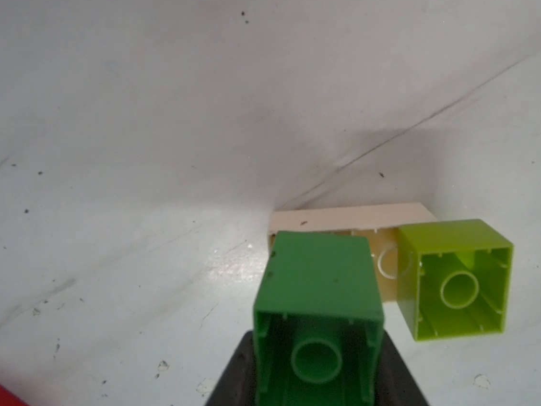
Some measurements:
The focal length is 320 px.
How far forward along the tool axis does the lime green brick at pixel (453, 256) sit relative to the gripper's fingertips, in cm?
2.1 cm ahead.

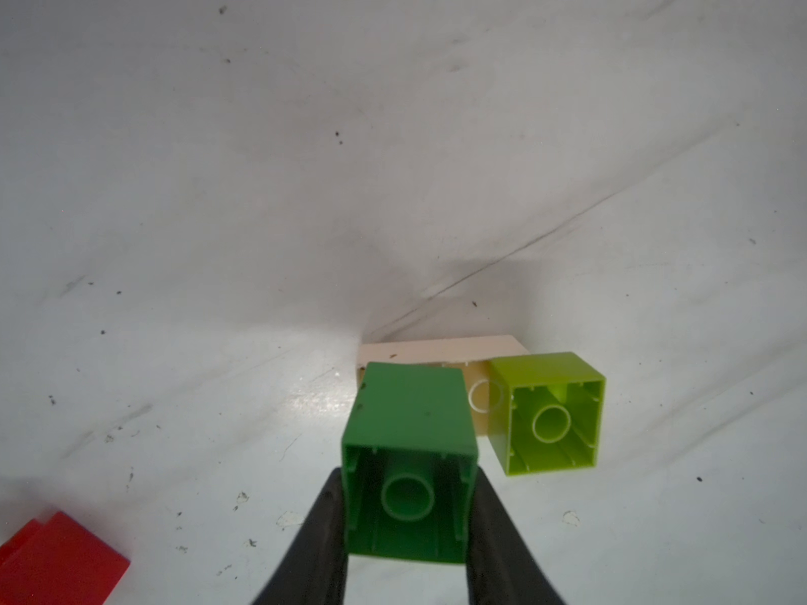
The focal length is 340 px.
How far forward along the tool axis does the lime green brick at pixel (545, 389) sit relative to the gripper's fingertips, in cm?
2.3 cm ahead.

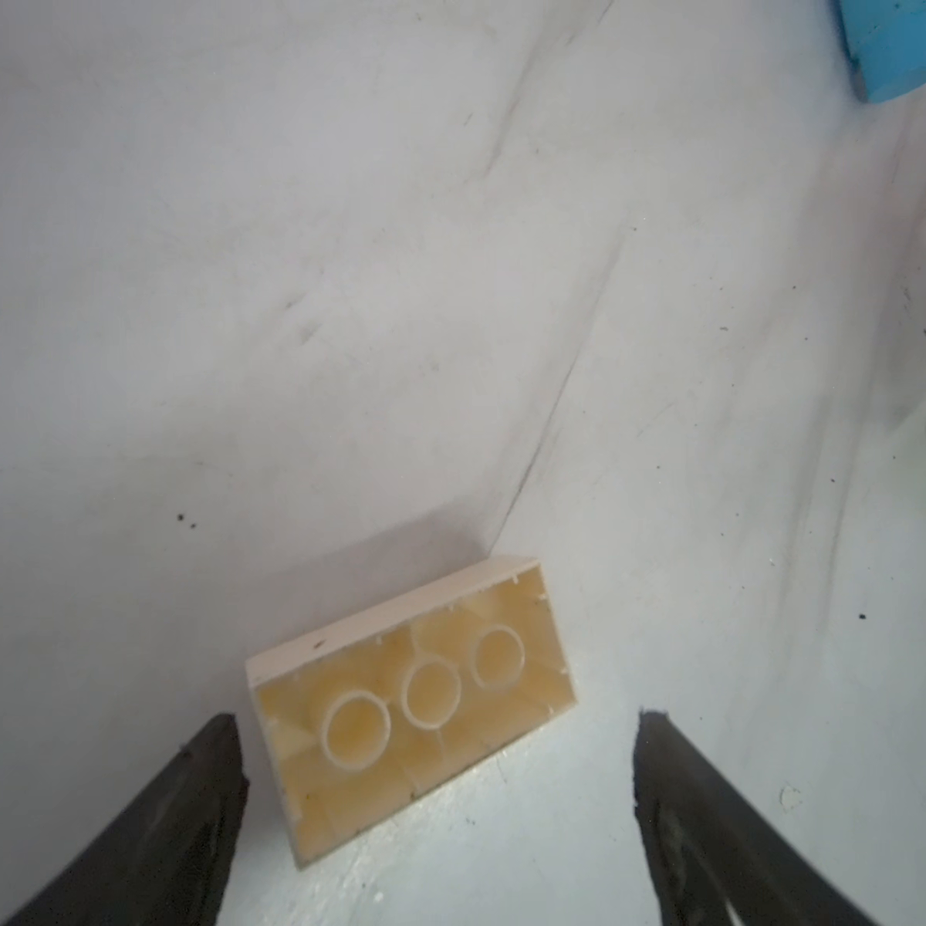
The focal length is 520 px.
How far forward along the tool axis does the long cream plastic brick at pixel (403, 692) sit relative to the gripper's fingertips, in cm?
0.8 cm ahead.

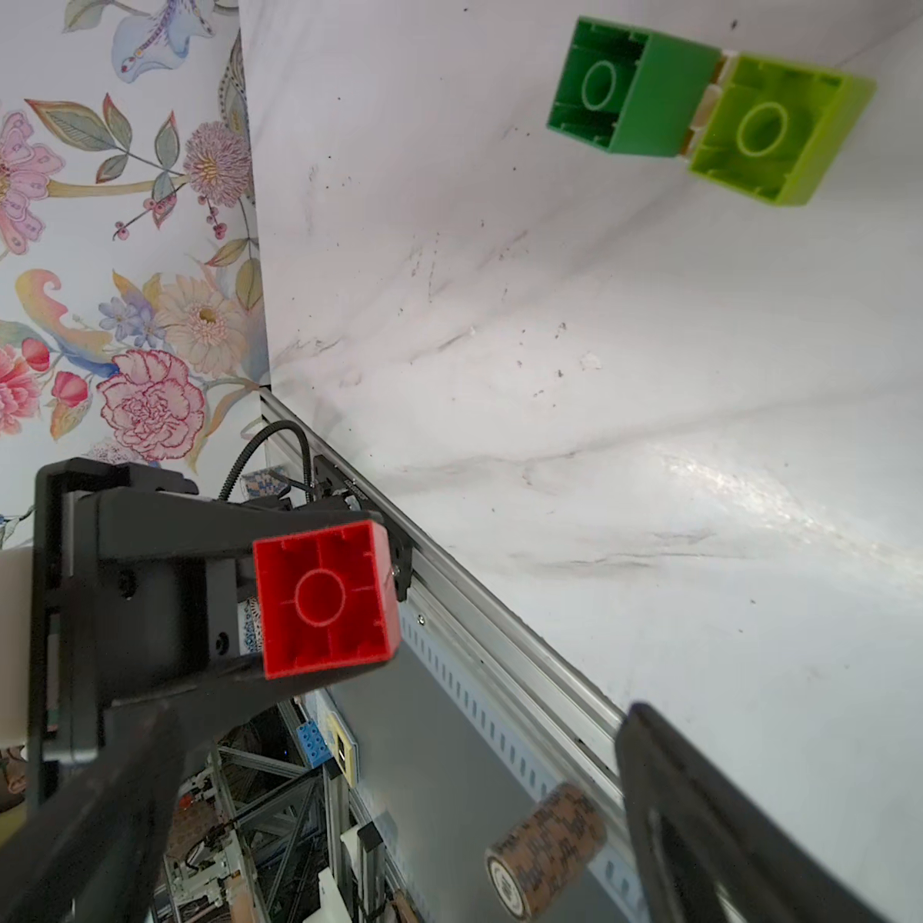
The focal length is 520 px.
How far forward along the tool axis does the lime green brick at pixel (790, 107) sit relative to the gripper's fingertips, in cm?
11.1 cm ahead.

